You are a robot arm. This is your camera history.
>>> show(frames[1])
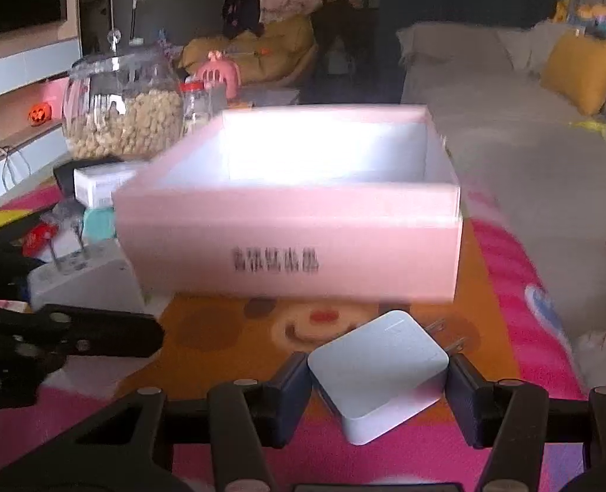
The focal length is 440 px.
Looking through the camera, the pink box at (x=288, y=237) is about 23.5 cm away.
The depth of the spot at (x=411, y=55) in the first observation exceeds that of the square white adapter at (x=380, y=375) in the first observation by 186.0 cm.
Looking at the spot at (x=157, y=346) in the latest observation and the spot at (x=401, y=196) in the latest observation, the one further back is the spot at (x=401, y=196) in the latest observation.
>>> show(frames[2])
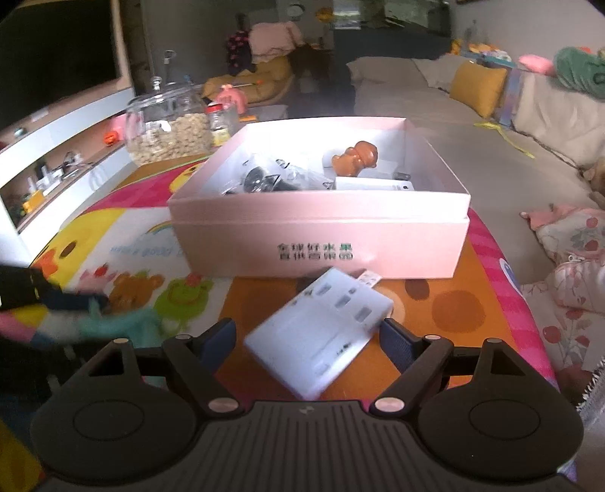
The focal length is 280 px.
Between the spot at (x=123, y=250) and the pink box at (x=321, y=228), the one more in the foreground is the pink box at (x=321, y=228).
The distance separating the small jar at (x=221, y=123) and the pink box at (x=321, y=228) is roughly 85.0 cm.
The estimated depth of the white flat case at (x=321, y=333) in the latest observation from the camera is 14.7 cm.
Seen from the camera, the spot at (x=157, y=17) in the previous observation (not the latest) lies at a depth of 347.8 cm.
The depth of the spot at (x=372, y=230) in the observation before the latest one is 22.4 cm.
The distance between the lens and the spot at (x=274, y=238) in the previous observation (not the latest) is 23.6 cm.
